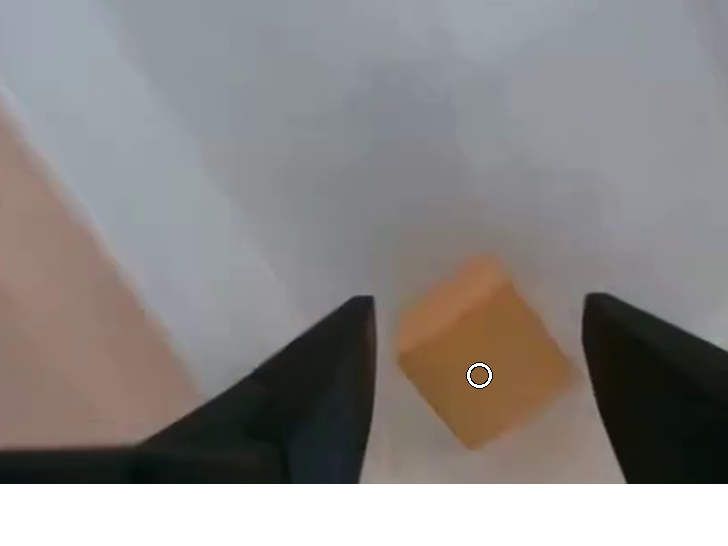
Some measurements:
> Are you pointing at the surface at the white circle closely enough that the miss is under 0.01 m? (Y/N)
N
